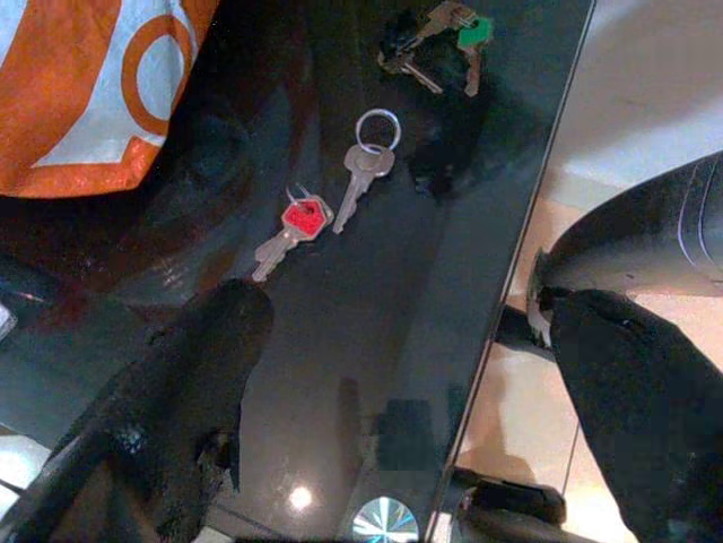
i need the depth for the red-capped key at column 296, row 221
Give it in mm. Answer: 249 mm
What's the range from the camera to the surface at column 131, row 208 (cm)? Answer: 26.8 cm
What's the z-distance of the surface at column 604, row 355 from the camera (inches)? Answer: 3.3 in
